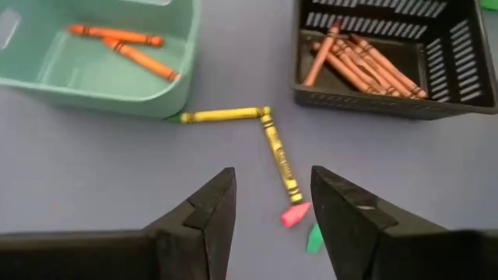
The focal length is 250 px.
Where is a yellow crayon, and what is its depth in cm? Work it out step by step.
Position in the image: (244, 113)
Opposite edges: (169, 119), (270, 111)
Size in the image = √((270 - 169)² + (119 - 111)²) = 101 px
Actual size ≈ 8.8 cm
Distance = focal length · actual size / size in the image = 250 · 8.8 / 101 = 21.8 cm
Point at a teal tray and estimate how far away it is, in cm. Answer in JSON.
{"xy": [59, 66], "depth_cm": 23.3}
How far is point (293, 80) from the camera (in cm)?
17.9
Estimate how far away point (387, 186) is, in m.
0.213
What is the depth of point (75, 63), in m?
0.235
